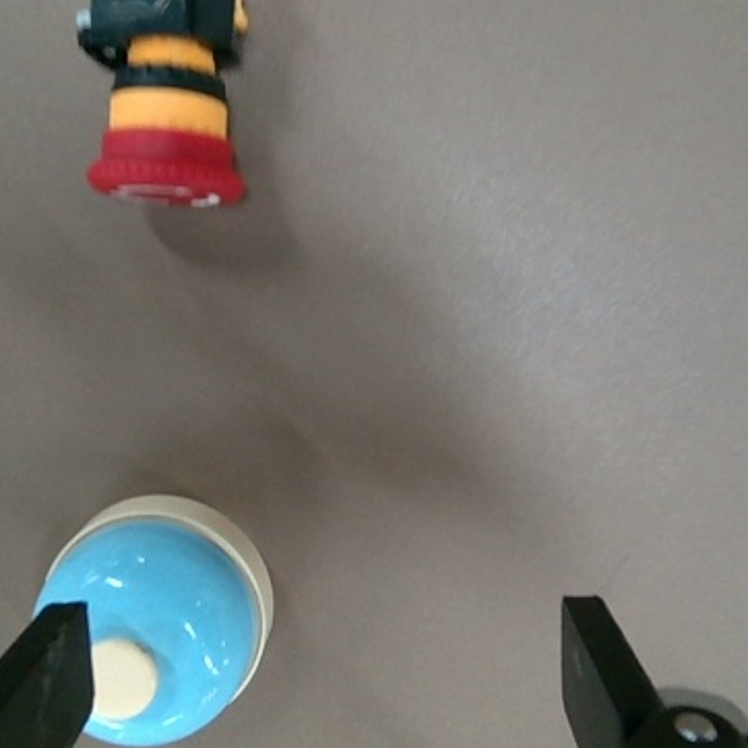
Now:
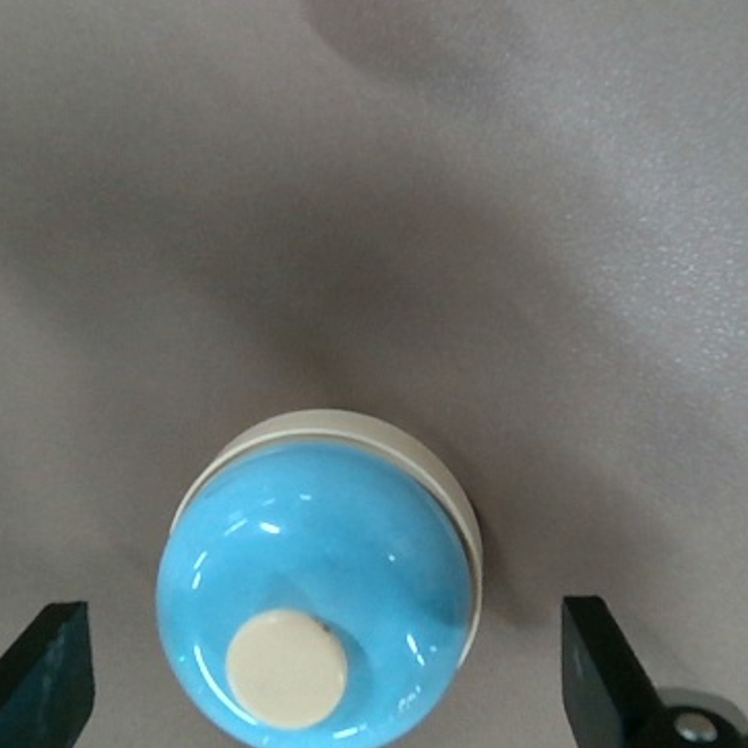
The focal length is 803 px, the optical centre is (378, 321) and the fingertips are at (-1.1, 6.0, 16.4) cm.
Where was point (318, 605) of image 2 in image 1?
[140, 635]
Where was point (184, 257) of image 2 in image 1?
[57, 387]
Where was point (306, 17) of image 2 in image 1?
[146, 225]
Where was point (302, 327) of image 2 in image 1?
[144, 435]
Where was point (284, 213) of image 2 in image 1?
[129, 356]
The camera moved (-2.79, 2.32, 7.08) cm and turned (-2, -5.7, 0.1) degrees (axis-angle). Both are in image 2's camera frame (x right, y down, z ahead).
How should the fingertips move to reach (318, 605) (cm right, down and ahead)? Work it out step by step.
Match in image 1: (140, 635)
Lens distortion: small
Corrected for the turn = (140, 635) rotated by (2, 5.7, -0.1) degrees = (228, 596)
Disparity in x = 228 - 318 = -90 px
Pixels from centre = 228 - 378 = -150 px
Depth = (focal length * move right - pixels from centre * move ahead) / disparity = (803 * (-2.79) - (-150) * 7.08) / (-90) = (-2240.37 - (-1062)) / (-90) = -1178.37 / (-90) = 13.1 cm
Right of the camera = (x - centre x) * depth / focal length = (318 - 378) * 13.1 / 803 = -1.0 cm
Down from the camera = (y - centre y) * depth / focal length = (605 - 321) * 13.1 / 803 = 4.6 cm
Offset = (right, down, depth) - fingertips = (-1.0, 4.6, 13.1) - (-1.1, 6.0, 16.4) = (0.1, -1.4, -3.3) cm
Between the fingers? maybe
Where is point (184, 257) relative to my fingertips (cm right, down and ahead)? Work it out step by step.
Match in image 1: (57, 387)
Lens distortion: small
Corrected for the turn = (57, 387) rotated by (2, 5.7, -0.1) degrees = (147, 358)
Disparity in y = 358 - 257 = 101 px
Pixels from centre = 358 - 321 = 37 px
Depth = (focal length * move down - pixels from centre * move ahead) / disparity = (803 * 2.32 - 37 * 7.08) / 101 = (1862.96 - 261.96) / 101 = 1601 / 101 = 15.9 cm
Right of the camera = (x - centre x) * depth / focal length = (184 - 378) * 15.9 / 803 = -3.8 cm
Down from the camera = (y - centre y) * depth / focal length = (257 - 321) * 15.9 / 803 = -1.3 cm
Offset = (right, down, depth) - fingertips = (-3.8, -1.3, 15.9) - (-1.1, 6.0, 16.4) = (-2.7, -7.3, -0.5) cm
Between the fingers? no
